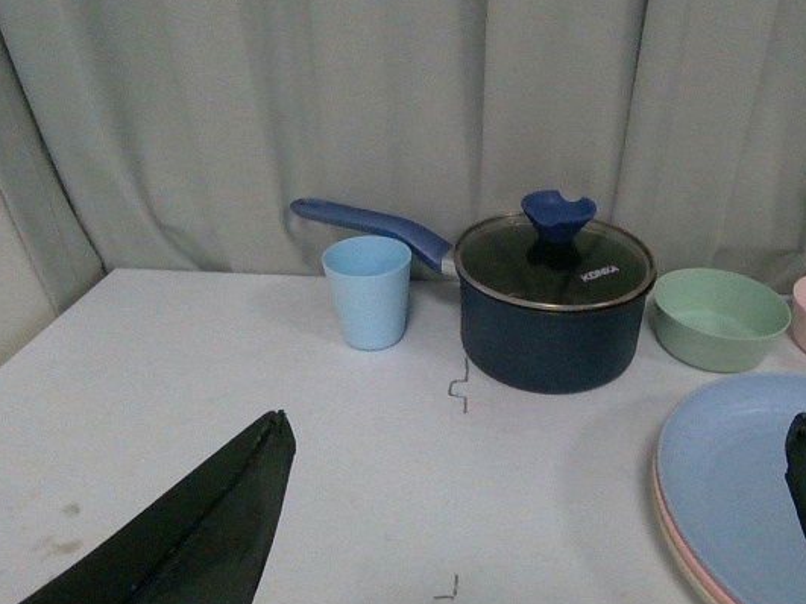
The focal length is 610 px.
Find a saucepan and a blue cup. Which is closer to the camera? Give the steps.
Saucepan: pixel (571, 333), depth ≈ 46.7 cm
Blue cup: pixel (372, 317), depth ≈ 52.9 cm
Comparison: 46.7 < 52.9
Answer: saucepan
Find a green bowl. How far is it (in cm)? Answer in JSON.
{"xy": [717, 319], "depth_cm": 60.2}
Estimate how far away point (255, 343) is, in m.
0.56
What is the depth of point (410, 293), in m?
0.64
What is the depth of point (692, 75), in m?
0.51
